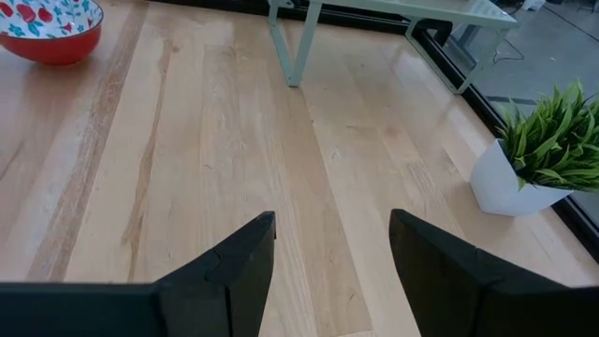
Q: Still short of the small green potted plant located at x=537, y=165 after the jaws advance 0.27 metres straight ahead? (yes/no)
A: no
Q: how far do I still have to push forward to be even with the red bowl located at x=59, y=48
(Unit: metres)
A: Close to 0.263 metres.
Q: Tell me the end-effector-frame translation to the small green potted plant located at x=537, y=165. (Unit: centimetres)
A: The hand-frame displacement from the fingertips to the small green potted plant located at x=537, y=165 is 21.6 centimetres to the right, 4.0 centimetres down and 17.5 centimetres forward.
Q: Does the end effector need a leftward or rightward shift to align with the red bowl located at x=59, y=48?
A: The red bowl located at x=59, y=48? left.
